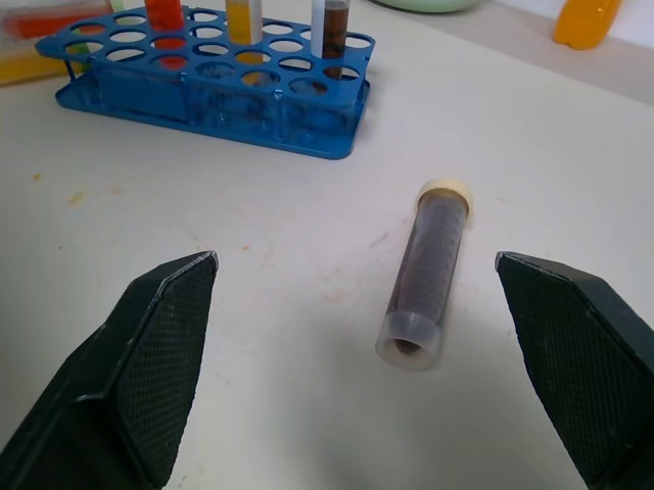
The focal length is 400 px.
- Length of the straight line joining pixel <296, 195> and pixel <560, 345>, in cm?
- Taking depth into account, pixel <296, 195> and pixel <560, 345> are 20.4 centimetres apart.
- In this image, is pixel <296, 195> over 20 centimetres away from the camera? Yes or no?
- yes
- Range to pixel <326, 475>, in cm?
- The depth of pixel <326, 475> is 14.6 centimetres.
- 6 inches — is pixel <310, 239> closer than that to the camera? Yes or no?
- no
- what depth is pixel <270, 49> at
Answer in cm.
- Relative to the camera, pixel <270, 49> sits at a depth of 31.3 centimetres.
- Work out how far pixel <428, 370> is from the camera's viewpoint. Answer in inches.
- From the viewpoint of this photo, pixel <428, 370> is 7.0 inches away.
